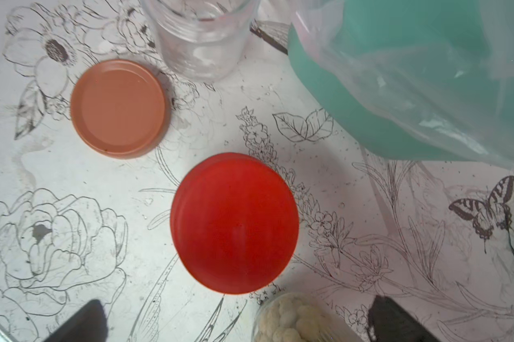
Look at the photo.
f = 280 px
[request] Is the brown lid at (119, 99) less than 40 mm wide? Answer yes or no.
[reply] no
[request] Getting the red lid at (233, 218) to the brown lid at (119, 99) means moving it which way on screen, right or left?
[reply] left
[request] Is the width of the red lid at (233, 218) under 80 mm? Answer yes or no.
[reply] yes
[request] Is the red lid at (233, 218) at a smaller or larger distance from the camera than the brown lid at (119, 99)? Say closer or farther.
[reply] closer
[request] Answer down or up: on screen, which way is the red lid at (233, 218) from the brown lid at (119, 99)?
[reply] down
